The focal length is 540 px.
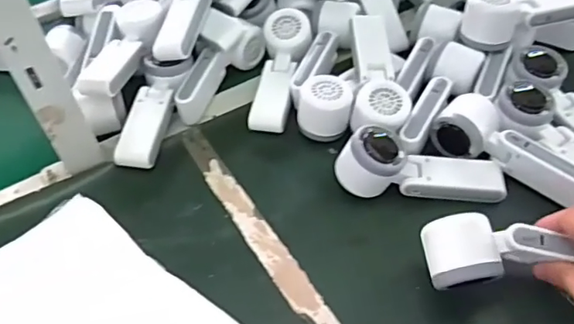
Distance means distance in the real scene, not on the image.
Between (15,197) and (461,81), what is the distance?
0.506 m

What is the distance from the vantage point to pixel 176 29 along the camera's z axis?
628 millimetres

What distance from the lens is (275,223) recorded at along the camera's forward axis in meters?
0.546

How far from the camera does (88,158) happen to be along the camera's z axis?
579mm

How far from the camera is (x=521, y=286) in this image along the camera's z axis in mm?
516

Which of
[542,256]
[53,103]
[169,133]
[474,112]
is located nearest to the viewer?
[542,256]

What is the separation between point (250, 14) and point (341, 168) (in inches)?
10.90

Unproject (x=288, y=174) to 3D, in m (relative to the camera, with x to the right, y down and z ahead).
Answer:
(0.001, 0.014, 0.589)

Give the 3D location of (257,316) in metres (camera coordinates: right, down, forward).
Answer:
(-0.025, 0.135, 0.473)

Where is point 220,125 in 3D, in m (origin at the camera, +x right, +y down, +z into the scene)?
(-0.078, -0.042, 0.633)

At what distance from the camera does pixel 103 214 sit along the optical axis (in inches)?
19.74

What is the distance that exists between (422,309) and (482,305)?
0.190ft

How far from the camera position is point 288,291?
1.630ft

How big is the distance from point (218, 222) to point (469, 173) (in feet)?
0.856

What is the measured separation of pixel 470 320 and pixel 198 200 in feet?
0.973

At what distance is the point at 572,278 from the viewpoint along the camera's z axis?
426 millimetres

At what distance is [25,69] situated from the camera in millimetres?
480

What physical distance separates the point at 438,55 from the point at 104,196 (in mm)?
405

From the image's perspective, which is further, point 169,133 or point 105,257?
point 169,133

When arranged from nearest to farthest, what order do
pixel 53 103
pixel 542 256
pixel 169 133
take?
1. pixel 542 256
2. pixel 53 103
3. pixel 169 133

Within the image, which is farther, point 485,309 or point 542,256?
point 485,309

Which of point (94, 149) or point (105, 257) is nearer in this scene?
point (105, 257)

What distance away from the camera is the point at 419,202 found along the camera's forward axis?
554mm
